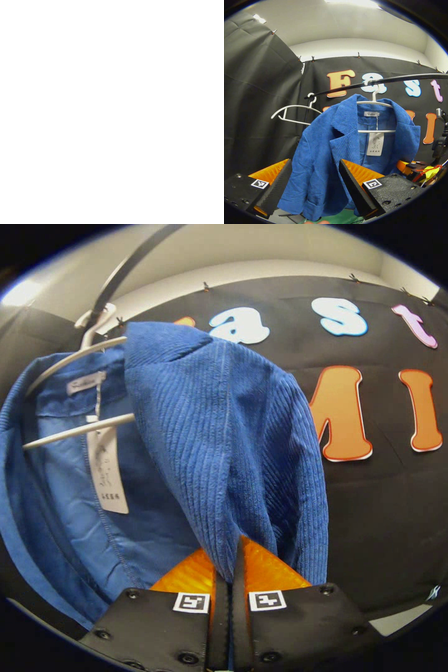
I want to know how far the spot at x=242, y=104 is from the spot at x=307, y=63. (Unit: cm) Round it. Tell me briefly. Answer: roughly 98 cm
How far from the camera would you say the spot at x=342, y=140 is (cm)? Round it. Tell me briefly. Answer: Its depth is about 22 cm.
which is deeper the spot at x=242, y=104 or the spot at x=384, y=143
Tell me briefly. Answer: The spot at x=242, y=104 is farther.
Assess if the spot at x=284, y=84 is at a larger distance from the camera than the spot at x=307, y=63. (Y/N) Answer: N
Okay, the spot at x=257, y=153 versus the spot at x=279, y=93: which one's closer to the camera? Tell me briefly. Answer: Closer: the spot at x=257, y=153
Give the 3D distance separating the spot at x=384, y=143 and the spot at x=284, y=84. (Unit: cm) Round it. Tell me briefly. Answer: About 90 cm apart.
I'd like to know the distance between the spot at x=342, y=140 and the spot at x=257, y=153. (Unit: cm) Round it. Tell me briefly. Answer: About 66 cm, straight-line.
